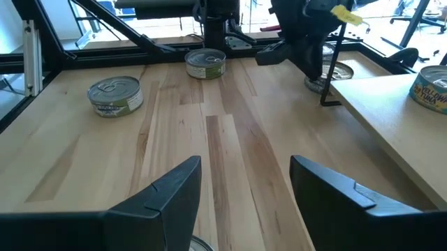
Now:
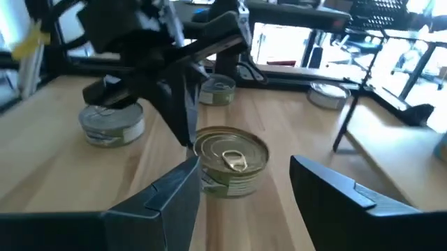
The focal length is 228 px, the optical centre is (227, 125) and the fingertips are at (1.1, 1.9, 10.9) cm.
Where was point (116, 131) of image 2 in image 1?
[121, 102]
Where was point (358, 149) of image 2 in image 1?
[342, 101]
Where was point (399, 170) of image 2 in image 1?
[381, 117]
